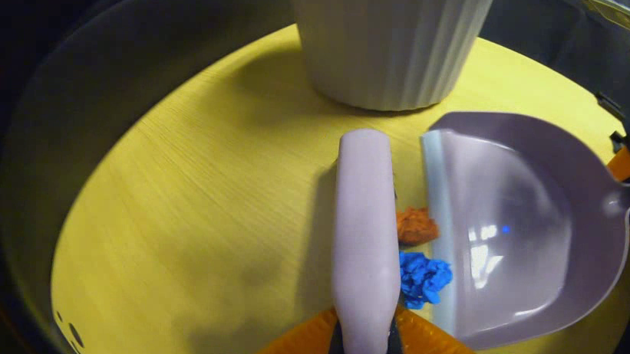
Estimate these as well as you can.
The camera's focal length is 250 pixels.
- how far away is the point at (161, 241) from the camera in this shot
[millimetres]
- 194 millimetres
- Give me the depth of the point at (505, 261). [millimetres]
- 137 millimetres
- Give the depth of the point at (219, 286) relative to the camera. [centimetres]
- 16.7 centimetres
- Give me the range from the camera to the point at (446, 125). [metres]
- 0.206 metres
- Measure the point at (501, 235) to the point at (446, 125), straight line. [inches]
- 5.0 inches
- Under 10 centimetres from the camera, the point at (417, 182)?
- No
